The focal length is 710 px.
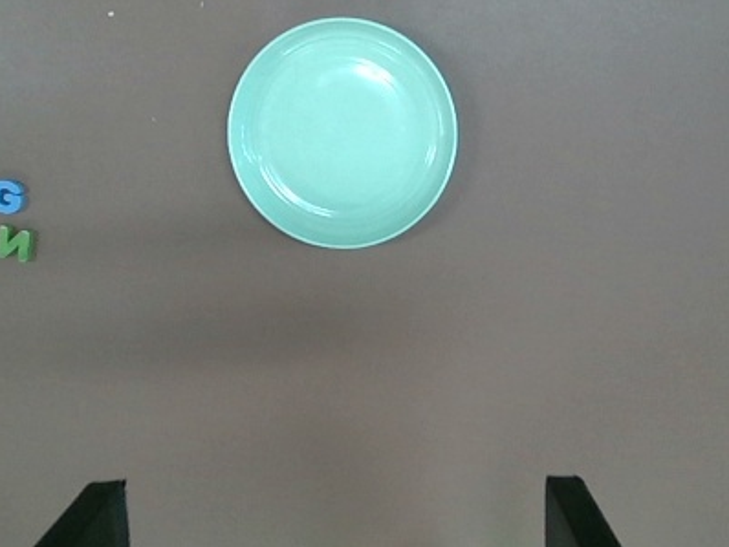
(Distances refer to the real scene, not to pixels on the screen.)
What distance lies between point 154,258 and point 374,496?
0.32m

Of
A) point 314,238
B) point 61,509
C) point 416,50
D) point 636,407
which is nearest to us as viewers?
point 416,50

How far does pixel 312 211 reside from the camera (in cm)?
64.2

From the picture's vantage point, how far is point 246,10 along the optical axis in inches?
23.90

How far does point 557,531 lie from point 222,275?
55.8 centimetres

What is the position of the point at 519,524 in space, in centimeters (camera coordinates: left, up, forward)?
(-15.5, -25.0, 71.7)

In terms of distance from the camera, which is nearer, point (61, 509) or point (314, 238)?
point (314, 238)

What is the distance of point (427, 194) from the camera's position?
0.62 m

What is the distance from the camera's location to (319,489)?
2.364 ft

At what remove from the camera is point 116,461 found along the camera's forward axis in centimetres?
72.8

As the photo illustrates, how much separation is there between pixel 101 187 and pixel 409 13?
12.66 inches

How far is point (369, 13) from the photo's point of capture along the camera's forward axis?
1.971 ft

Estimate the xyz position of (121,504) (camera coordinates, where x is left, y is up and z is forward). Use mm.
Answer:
(50, -47, 150)

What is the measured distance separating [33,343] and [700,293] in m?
0.64

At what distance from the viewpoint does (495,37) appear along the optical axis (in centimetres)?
59.9

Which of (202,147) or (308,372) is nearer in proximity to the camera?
(202,147)

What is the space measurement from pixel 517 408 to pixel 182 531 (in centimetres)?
36.4

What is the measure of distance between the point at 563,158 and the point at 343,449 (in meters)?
0.35

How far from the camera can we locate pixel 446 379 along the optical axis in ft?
2.24

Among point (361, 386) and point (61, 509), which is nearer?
point (361, 386)

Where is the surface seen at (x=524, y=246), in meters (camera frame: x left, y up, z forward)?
(-0.146, 0.025, 0.644)

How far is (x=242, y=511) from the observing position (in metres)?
0.73

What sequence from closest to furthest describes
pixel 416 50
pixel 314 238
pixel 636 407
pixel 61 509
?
pixel 416 50
pixel 314 238
pixel 636 407
pixel 61 509
